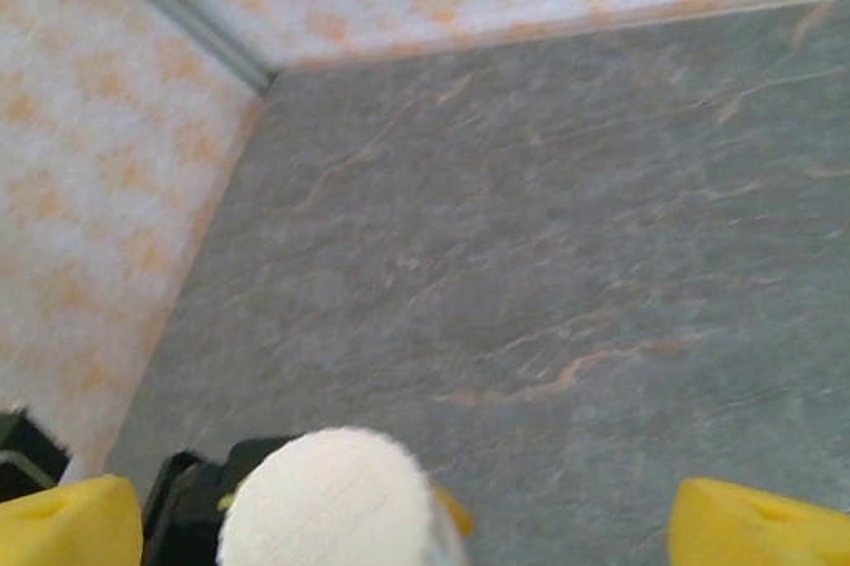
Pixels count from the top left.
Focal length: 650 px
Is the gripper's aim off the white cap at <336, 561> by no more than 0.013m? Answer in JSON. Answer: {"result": false}
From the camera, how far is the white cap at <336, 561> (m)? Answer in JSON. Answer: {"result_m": 0.11}
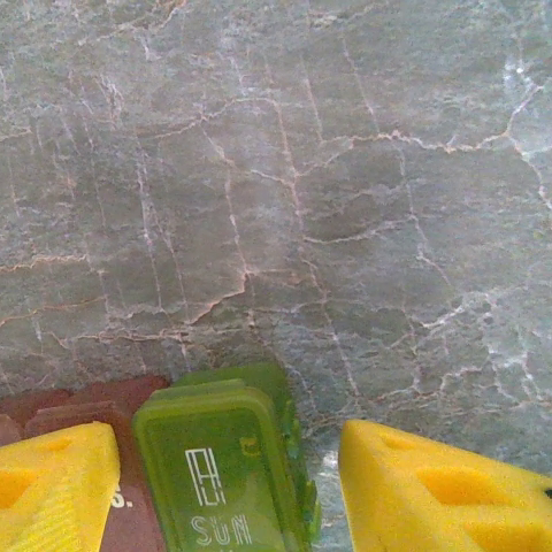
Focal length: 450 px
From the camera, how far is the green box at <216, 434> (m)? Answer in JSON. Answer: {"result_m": 0.08}
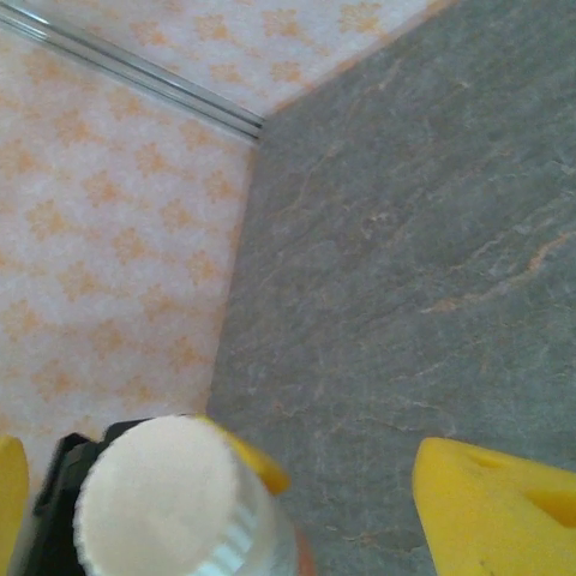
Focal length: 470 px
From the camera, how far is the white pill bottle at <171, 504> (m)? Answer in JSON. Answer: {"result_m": 0.11}
